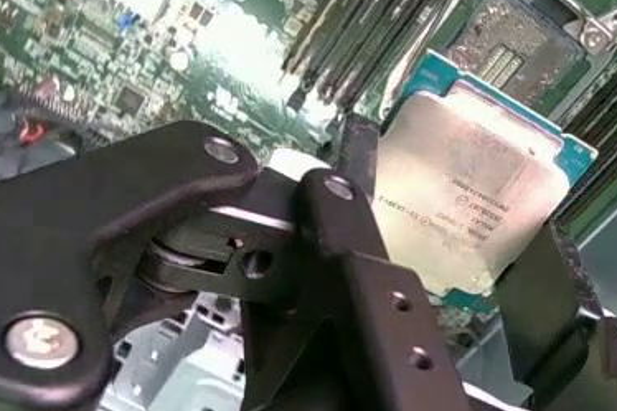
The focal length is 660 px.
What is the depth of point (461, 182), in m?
0.14
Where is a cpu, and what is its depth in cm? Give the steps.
Location: (472, 185)
Endpoints: (378, 137), (534, 233)
Size in the image = √((534 − 378)² + (233 − 137)²) = 183 px
Real size ≈ 4.3 cm
Depth = focal length × real size / size in the image = 660 × 4.3 / 183 = 15.5 cm
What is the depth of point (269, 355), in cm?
10.3
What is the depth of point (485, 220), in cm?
15.0
